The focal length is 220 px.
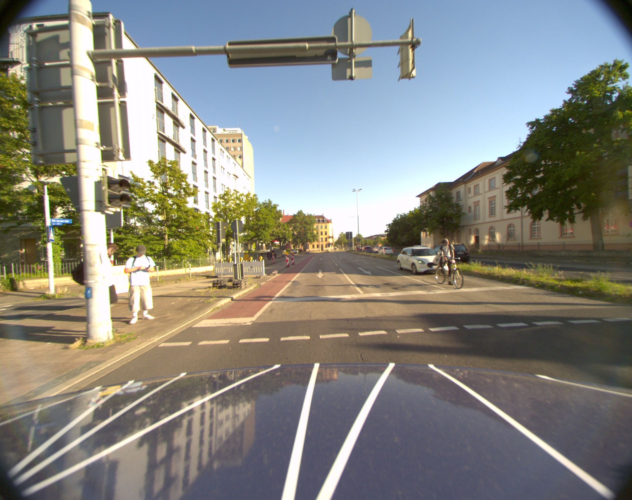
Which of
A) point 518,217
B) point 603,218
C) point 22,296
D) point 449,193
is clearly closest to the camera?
point 22,296

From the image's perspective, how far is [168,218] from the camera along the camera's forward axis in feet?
55.3

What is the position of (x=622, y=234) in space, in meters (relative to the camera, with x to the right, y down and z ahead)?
(26.91, -1.60, 19.60)

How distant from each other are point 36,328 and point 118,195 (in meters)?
4.79

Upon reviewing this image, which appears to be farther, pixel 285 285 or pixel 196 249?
pixel 196 249

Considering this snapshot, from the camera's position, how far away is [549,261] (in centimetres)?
1899

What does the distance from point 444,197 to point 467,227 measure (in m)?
6.91

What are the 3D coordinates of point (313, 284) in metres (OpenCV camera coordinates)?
(-0.18, 1.59, 10.94)

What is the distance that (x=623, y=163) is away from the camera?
1445 centimetres

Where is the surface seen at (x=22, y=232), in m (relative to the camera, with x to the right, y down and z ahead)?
(-20.92, -1.40, 15.76)

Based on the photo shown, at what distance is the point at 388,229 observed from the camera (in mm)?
74605

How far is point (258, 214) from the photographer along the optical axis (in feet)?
104

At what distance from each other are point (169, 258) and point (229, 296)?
11203 millimetres

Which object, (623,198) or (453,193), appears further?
(453,193)

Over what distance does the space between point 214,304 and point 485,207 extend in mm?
43313

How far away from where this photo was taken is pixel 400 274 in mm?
12875

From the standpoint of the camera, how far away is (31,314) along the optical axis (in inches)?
286

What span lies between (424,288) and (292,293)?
511 centimetres

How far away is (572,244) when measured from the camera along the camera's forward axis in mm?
23464

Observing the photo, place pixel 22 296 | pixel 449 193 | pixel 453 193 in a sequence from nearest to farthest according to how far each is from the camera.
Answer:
pixel 22 296 < pixel 449 193 < pixel 453 193

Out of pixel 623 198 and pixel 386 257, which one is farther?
pixel 386 257

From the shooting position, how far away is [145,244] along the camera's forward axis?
15.3 metres

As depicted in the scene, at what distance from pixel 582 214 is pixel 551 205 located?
3.30 m
